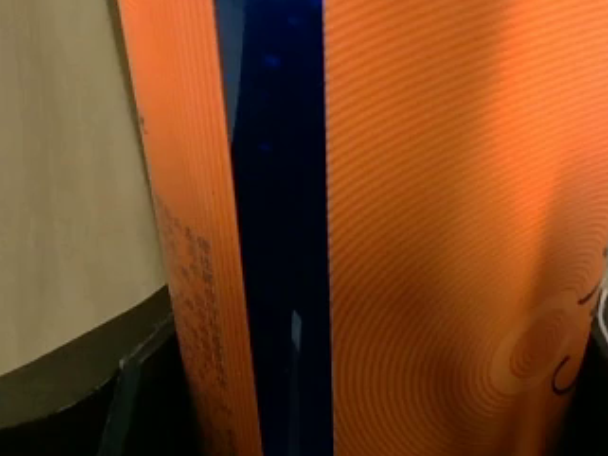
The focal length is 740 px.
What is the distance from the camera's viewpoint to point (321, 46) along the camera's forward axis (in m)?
0.063

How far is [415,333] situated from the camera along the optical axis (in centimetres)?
7.8

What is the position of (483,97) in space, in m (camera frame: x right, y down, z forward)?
(0.016, -0.012, 0.065)

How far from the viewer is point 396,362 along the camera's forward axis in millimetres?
80

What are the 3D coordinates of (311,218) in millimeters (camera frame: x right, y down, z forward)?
(1, -1, 73)

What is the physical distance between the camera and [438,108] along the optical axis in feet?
0.213

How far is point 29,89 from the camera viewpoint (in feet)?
0.658

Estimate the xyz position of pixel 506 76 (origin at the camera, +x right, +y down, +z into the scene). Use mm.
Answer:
(18, -14, 64)

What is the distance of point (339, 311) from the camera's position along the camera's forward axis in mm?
77

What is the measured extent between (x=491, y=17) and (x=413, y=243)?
23 mm

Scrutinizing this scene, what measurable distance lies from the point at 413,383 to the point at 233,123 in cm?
3.5

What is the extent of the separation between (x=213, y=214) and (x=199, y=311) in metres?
0.014

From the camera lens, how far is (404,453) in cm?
8.7

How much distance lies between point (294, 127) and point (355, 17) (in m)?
0.012

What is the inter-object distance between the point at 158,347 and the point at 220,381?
0.013 meters

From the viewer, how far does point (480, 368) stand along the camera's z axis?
8.1 cm

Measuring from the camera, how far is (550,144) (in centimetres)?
6.9

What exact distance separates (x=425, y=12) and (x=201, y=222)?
0.033m
